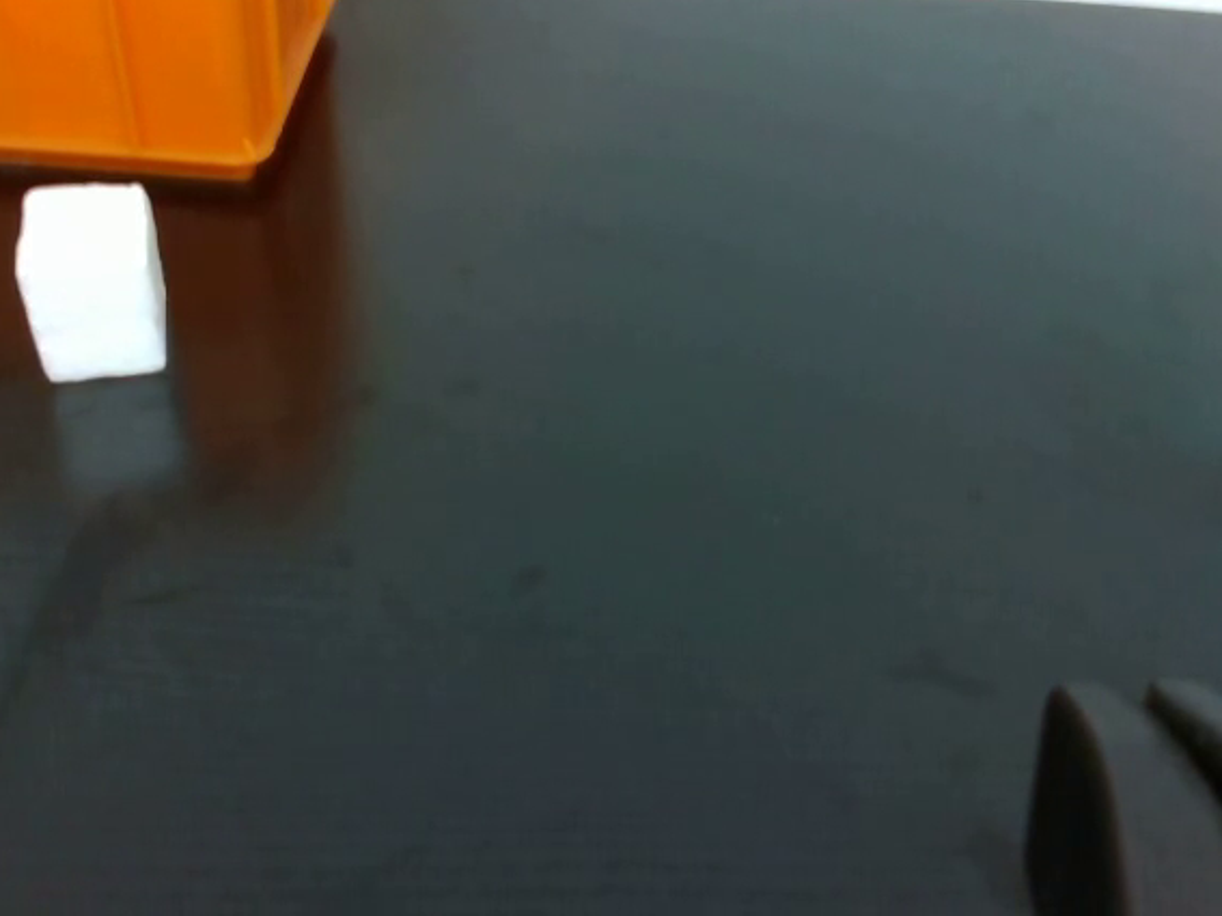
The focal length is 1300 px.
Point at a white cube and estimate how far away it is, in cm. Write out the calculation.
Location: (89, 270)
Edges: (81, 186), (99, 377)
Size in pixels = √((99 − 81)² + (377 − 186)²) = 192 px
Real size ≈ 4.7 cm
Distance = focal length × real size ÷ size in pixels = 1300 × 4.7 ÷ 192 = 31.8 cm
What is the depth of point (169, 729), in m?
0.24
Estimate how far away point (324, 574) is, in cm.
27.8
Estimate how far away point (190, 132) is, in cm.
38.2
